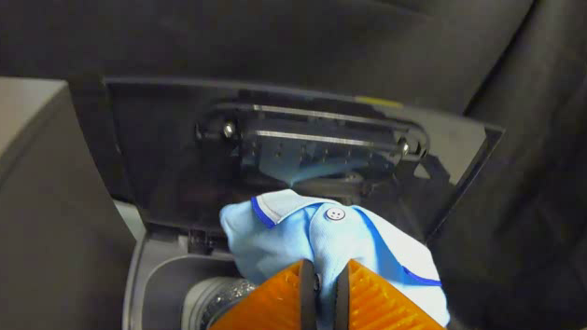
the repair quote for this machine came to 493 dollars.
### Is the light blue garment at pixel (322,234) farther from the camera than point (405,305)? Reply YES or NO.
YES

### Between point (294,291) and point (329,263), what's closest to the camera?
point (294,291)

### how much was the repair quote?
the repair quote was 493 dollars.

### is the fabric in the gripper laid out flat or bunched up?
it's bunched up between the gripper fingers.

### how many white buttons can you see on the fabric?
just one

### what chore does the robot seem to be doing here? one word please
laundry

